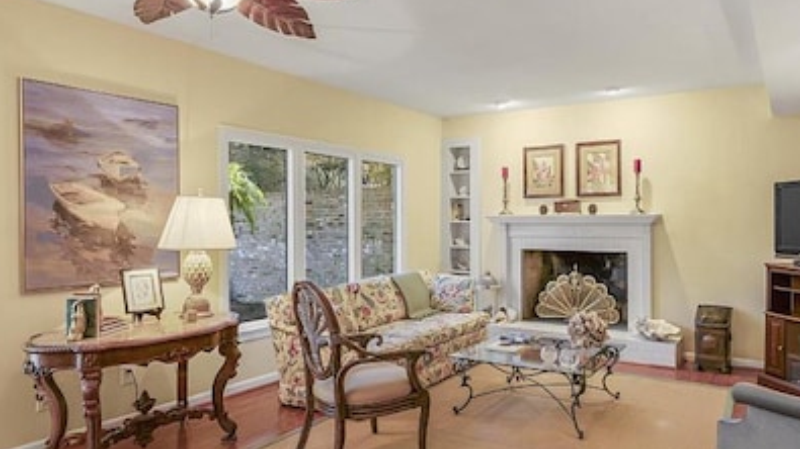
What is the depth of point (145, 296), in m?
3.279
